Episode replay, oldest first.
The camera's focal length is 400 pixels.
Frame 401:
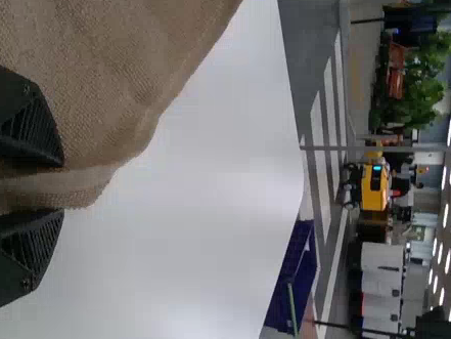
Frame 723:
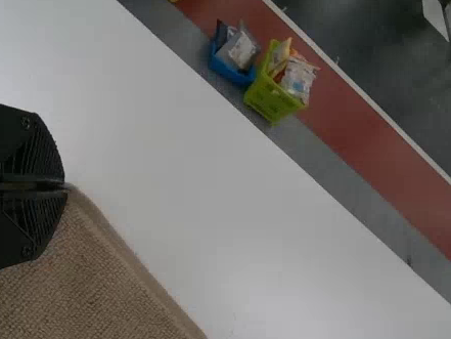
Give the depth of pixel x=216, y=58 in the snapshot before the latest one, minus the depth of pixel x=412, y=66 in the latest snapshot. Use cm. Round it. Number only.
-365
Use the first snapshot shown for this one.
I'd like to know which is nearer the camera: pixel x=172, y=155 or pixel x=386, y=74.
pixel x=172, y=155
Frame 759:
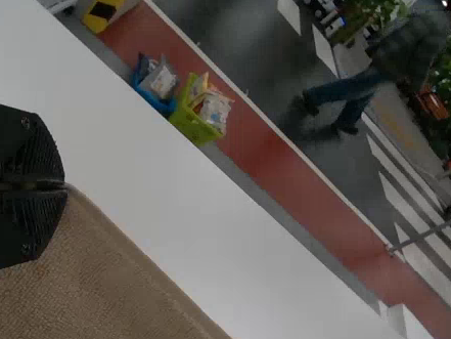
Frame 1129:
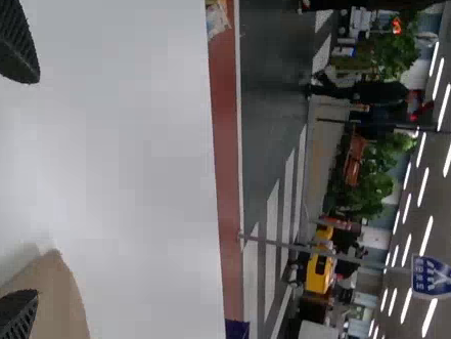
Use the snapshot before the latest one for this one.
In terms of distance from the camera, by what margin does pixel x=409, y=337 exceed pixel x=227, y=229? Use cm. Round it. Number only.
176
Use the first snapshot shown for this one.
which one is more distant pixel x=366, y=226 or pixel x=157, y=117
pixel x=366, y=226
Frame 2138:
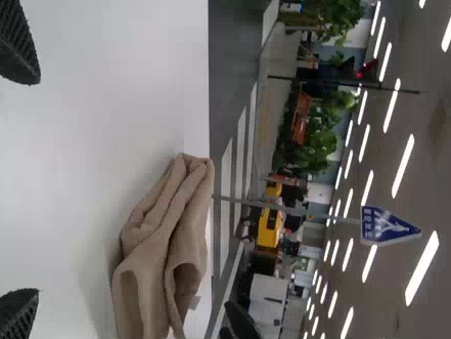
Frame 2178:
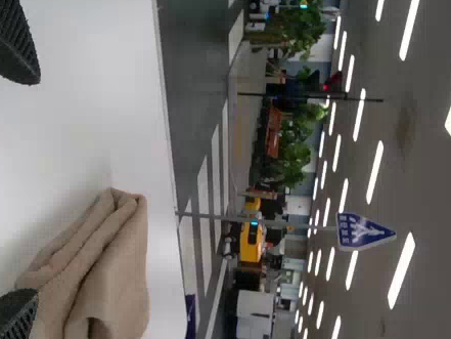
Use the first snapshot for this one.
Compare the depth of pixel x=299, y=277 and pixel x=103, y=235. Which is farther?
pixel x=299, y=277
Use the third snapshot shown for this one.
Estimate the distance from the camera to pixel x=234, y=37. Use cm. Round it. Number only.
374
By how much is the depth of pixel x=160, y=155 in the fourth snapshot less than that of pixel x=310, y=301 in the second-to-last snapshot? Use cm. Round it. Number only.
922
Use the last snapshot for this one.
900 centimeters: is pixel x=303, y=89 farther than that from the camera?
No.
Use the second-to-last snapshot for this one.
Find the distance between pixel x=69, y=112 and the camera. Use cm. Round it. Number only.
29
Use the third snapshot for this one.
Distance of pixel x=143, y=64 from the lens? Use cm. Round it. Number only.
198
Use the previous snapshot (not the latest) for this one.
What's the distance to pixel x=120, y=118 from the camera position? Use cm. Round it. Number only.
37
